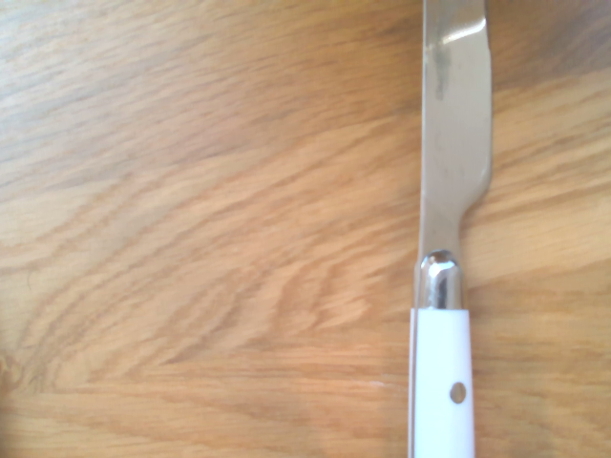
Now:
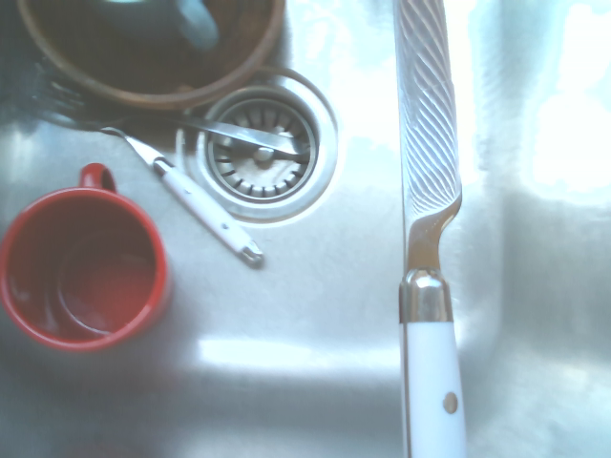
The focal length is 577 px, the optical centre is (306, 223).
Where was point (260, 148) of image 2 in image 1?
out of view
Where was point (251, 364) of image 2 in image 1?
out of view
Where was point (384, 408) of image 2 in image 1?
out of view
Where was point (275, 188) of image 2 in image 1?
out of view
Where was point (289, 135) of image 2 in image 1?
out of view
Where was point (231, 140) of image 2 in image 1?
out of view
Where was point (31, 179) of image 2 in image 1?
out of view
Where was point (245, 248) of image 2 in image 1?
out of view
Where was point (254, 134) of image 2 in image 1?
out of view
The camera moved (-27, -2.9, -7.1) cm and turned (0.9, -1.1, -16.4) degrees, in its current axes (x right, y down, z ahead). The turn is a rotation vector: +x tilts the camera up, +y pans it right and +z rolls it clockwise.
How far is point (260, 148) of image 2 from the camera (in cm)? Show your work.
In image 1: out of view, so can't triangulate
Depth ≈ 44.6 cm
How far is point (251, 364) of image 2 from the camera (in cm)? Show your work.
In image 1: out of view, so can't triangulate
Depth ≈ 40.2 cm
